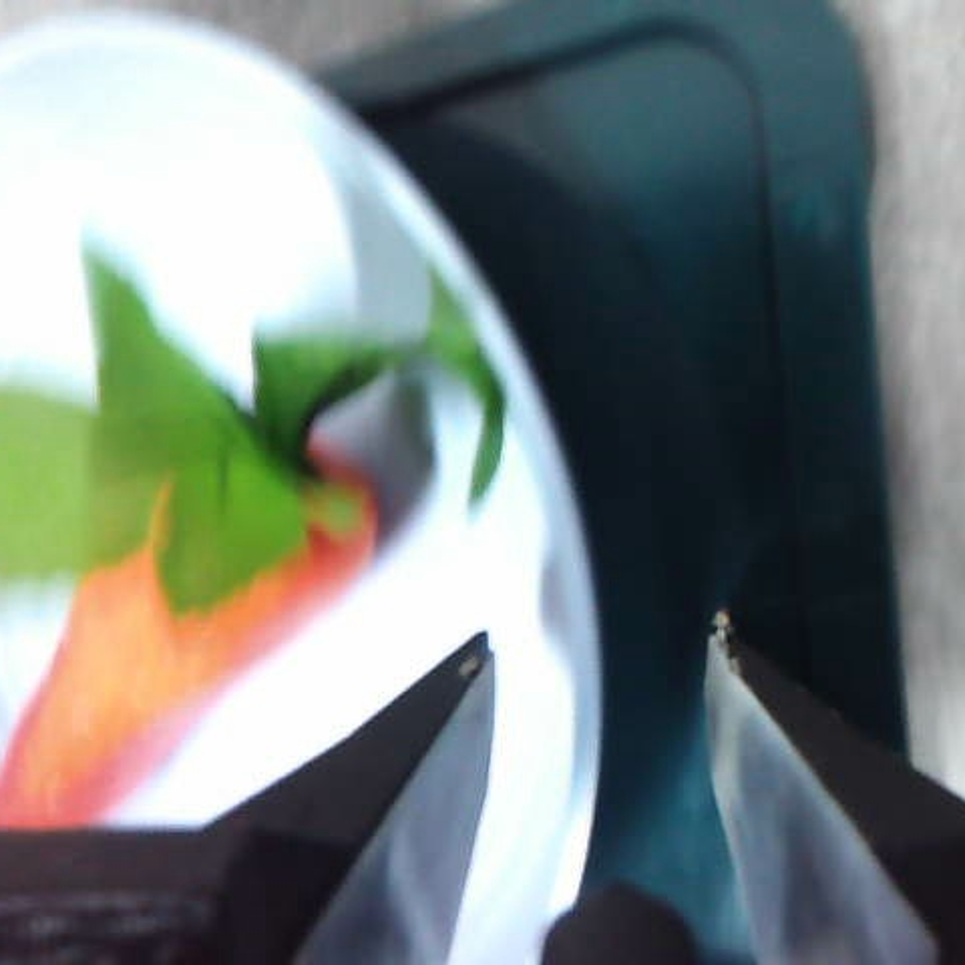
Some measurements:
Prompt: how far from the carrot are the gripper tips right now
Response: 8.0cm

